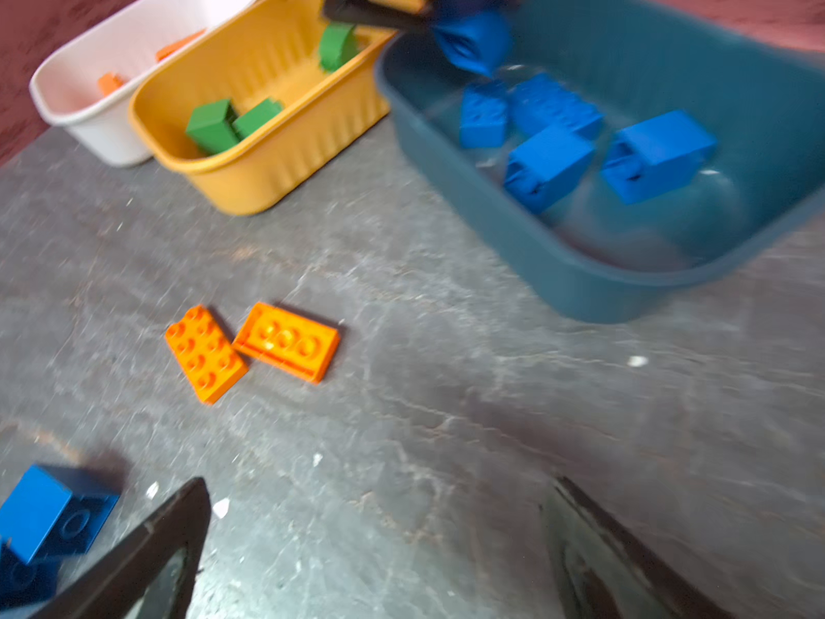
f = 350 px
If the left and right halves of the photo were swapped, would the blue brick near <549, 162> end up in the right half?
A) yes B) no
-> B
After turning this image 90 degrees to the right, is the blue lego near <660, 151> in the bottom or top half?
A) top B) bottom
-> B
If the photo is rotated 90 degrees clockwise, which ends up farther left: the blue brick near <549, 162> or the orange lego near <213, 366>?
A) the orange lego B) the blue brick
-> A
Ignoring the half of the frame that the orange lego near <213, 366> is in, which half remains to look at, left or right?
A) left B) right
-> B
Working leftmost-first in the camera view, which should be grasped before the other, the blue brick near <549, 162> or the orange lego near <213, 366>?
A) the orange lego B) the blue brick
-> A
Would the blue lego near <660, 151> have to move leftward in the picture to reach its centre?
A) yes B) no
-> A
